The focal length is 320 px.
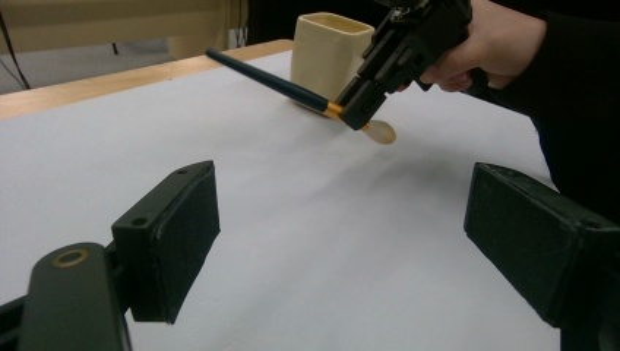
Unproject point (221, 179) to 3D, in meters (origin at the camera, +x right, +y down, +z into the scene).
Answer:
(-0.083, 0.003, 0.298)

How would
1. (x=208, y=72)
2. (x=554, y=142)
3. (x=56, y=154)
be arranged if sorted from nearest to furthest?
(x=56, y=154), (x=554, y=142), (x=208, y=72)

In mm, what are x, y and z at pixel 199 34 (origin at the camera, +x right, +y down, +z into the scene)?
(-635, -813, 1815)

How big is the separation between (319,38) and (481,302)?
1.034 feet

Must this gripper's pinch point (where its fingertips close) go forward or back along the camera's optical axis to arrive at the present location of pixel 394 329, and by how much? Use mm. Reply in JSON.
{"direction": "forward", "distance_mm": 97}

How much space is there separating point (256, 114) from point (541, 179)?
36.7 cm

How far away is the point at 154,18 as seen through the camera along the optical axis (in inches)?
60.17

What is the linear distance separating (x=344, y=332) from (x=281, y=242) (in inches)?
3.22

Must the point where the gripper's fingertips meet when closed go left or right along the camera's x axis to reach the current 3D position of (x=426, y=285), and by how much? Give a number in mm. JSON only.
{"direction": "right", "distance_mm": 79}

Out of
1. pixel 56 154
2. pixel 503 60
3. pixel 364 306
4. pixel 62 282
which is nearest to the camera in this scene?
pixel 62 282

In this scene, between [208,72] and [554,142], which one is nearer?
[554,142]

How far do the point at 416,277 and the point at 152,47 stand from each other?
8.294ft

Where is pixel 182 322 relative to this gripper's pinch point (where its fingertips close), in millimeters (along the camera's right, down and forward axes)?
(-87, 86, 78)

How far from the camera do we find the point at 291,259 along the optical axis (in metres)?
0.24

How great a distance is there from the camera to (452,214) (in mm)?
314

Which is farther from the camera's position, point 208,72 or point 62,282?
point 208,72

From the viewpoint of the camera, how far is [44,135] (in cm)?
30.4

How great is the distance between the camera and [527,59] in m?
0.27

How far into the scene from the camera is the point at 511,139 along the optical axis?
0.47m

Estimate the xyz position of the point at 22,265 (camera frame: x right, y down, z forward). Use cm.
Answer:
(-18.2, 5.7, 19.9)

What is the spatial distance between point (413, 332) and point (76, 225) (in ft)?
0.82

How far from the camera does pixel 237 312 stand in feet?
0.66

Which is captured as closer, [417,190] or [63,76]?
[417,190]

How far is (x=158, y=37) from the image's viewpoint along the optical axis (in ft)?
5.23

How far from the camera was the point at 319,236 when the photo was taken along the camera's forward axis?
26.2 centimetres

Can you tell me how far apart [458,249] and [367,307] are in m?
0.11

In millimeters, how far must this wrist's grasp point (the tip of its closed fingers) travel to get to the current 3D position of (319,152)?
250
